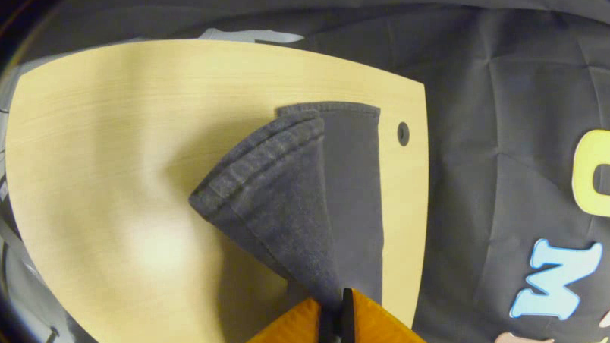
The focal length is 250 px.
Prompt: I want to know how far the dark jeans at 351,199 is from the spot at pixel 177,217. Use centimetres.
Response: Approx. 30.4 cm.

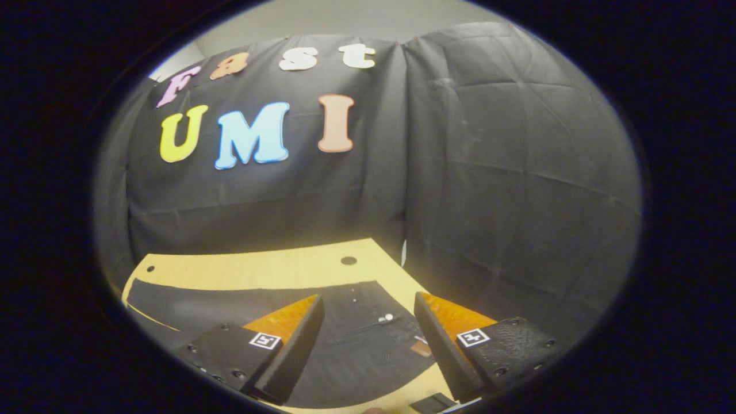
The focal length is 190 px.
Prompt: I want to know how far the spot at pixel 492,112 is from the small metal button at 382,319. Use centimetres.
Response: Approx. 74.4 cm.

